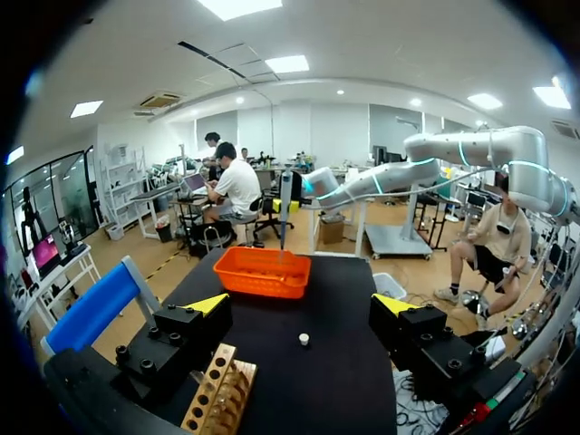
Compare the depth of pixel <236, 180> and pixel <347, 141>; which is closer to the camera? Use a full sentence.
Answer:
Measured from the camera, the closer of pixel <236, 180> and pixel <347, 141> is pixel <236, 180>.
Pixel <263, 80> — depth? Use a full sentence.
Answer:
The distance from the camera to pixel <263, 80> comes out to 9.6 feet.
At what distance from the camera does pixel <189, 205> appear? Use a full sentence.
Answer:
Pixel <189, 205> has a depth from the camera of 5.9 feet.
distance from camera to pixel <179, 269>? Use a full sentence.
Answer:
Pixel <179, 269> is at a depth of 6.3 feet.
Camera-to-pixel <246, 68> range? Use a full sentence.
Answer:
The camera is separated from pixel <246, 68> by 7.4 feet.
